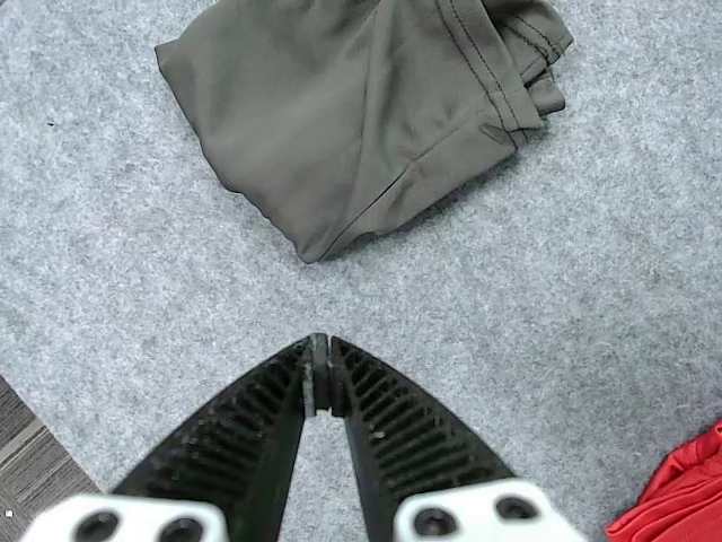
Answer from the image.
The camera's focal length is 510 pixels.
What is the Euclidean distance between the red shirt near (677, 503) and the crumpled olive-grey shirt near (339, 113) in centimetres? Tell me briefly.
Straight line: 26.8 cm.
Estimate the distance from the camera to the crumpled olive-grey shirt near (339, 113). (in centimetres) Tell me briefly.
25.8 cm.
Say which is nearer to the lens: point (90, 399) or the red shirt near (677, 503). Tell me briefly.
That's the red shirt near (677, 503).
